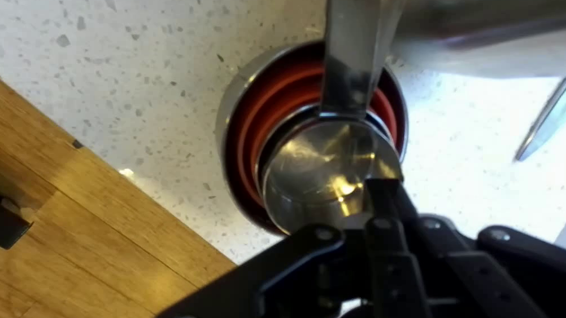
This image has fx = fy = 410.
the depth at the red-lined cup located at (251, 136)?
17.0 centimetres
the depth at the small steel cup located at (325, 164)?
16.0 centimetres
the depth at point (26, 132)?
106.3 centimetres
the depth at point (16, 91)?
18.2 centimetres
